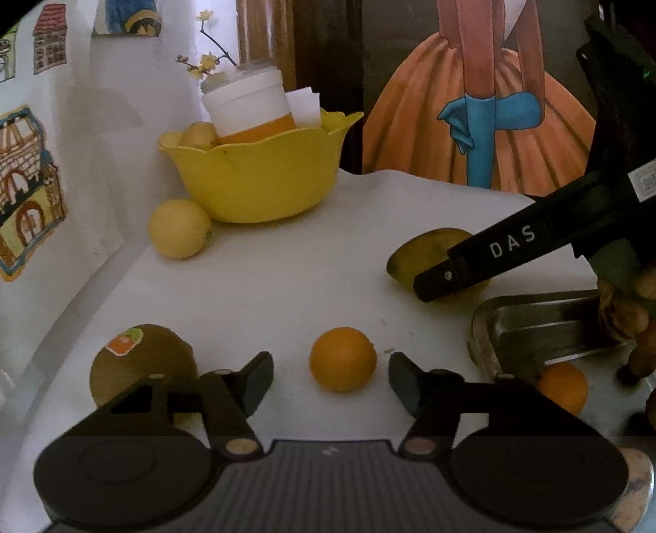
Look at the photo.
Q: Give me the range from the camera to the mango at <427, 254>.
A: approximately 19.1 cm
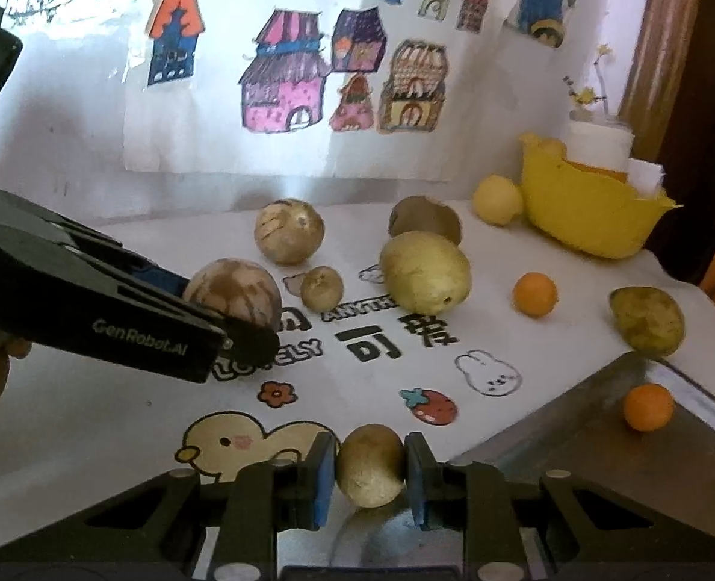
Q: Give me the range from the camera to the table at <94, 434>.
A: approximately 17.0 cm
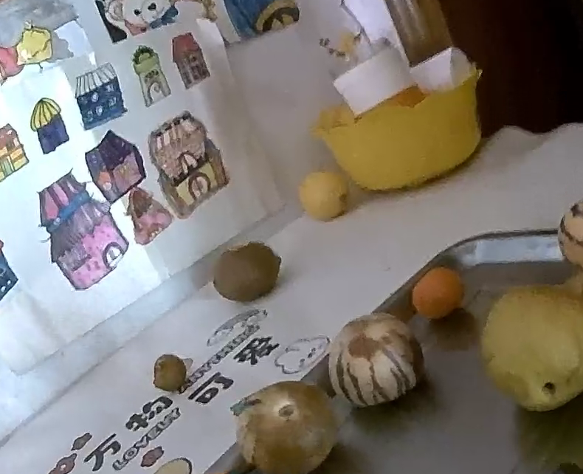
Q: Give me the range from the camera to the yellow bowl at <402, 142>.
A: approximately 56.4 cm
